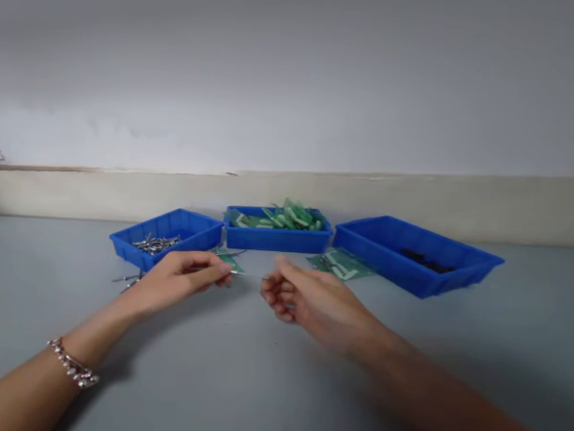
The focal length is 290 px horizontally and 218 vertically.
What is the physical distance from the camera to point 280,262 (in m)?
0.289

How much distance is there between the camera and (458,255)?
46.2 cm

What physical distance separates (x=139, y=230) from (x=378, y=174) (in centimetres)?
36.6

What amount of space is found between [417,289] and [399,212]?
16.4 centimetres

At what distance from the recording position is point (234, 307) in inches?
12.64

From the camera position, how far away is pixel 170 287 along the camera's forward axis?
223mm

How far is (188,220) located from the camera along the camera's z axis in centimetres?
45.0

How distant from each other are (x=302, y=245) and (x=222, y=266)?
20.4 cm

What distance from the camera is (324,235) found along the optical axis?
0.454 metres

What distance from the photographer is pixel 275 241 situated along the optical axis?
442mm

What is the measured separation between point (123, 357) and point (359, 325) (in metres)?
0.202

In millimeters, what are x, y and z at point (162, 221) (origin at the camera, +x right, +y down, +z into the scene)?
(-189, 13, 424)

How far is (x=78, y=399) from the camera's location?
0.189m

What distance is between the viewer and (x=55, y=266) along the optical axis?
446mm

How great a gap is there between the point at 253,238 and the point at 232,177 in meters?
0.137

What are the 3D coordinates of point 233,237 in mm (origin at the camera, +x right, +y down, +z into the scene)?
(-75, 44, 426)

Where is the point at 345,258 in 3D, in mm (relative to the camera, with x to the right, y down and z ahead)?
(72, 77, 448)
